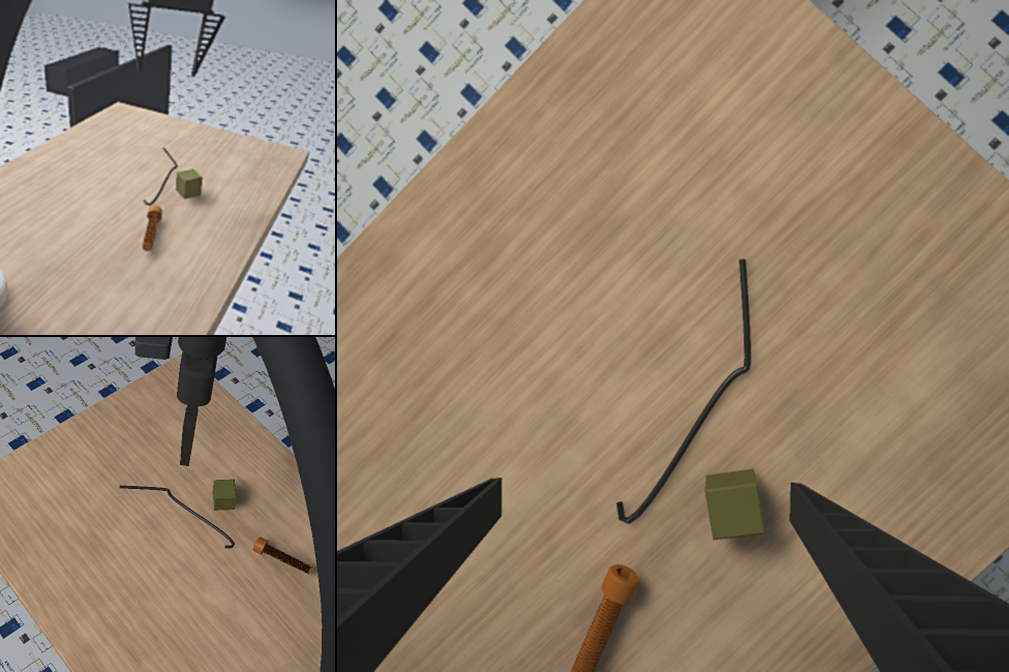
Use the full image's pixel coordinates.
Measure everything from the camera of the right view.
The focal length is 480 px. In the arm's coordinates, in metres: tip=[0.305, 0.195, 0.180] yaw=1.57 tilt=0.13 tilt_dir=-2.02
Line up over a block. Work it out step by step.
Block: at (734, 504)
Spot straight below the gripper: (689, 413)
Gap right in the picture ≈ 0.034 m
Gap up in the picture ≈ -0.054 m
Picture right, in the arm's axes = (cos(yaw), sin(yaw)) = (cos(1.57), sin(1.57)) = (0.001, 1.000)
Picture up, in the arm's axes = (-sin(yaw), cos(yaw)) = (-1.000, 0.001)
Move = gap right × picture right + gap up × picture up = 0.034 × (0.001, 1.000) + (-0.054) × (-1.000, 0.001) = (0.054, 0.034) m
Target = tip + move = (0.305, 0.195) + (0.054, 0.034) = (0.359, 0.229) m
Length of the move = √(0.054² + 0.034²) = 0.064 m
Lined up before moving (within 0.02 m)? 0.064 ≥ 0.02, so no
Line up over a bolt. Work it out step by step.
Bolt: at (607, 613)
Spot straight below the gripper: (689, 413)
Gap right in the picture ≈ -0.055 m
Gap up in the picture ≈ -0.142 m
Picture right, in the arm's axes = (cos(yaw), sin(yaw)) = (cos(1.57), sin(1.57)) = (0.001, 1.000)
Picture up, in the arm's axes = (-sin(yaw), cos(yaw)) = (-1.000, 0.001)
Move = gap right × picture right + gap up × picture up = -0.055 × (0.001, 1.000) + (-0.142) × (-1.000, 0.001) = (0.142, -0.055) m
Target = tip + move = (0.305, 0.195) + (0.142, -0.055) = (0.447, 0.140) m
Length of the move = √(0.142² + (-0.055)²) = 0.152 m
Lined up before moving (within 0.02 m)? 0.152 ≥ 0.02, so no
